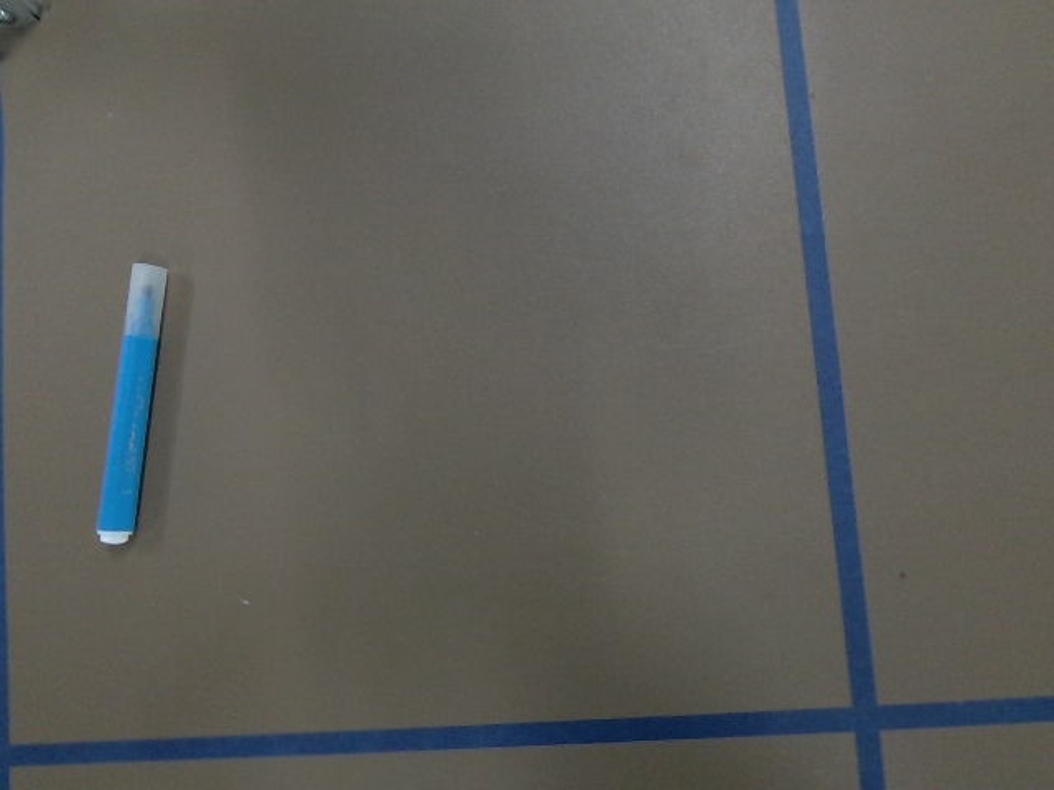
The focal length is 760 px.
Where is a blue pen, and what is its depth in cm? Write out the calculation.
Location: (129, 420)
Edges: (113, 544), (151, 265)
Size in pixels = √((151 - 113)² + (544 - 265)²) = 282 px
Physical size ≈ 13.6 cm
Depth = focal length · physical size / size in pixels = 760 · 13.6 / 282 = 36.7 cm
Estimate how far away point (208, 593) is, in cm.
36.0
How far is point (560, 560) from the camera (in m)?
0.34
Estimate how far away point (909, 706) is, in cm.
31.6
